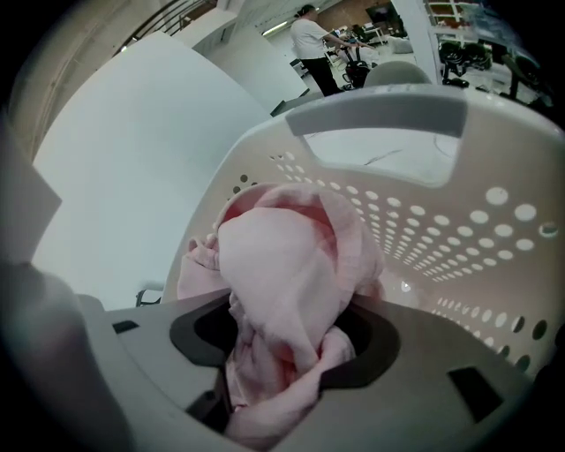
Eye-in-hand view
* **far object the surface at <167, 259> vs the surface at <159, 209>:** surface at <167, 259>
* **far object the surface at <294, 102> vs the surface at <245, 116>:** surface at <294, 102>
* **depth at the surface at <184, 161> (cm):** 96.3
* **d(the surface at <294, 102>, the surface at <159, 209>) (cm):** 400.7
